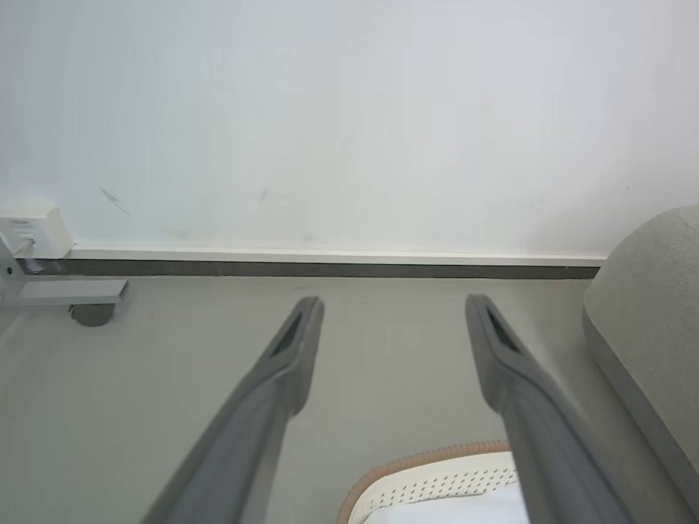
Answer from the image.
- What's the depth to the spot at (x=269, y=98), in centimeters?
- 59.0 cm
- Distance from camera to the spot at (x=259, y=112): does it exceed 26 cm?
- yes
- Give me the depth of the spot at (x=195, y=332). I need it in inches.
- 26.5 in
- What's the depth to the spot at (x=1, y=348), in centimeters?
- 62.7 cm
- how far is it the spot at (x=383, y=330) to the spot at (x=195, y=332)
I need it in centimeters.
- 34.8 cm
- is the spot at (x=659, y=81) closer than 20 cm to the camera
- no
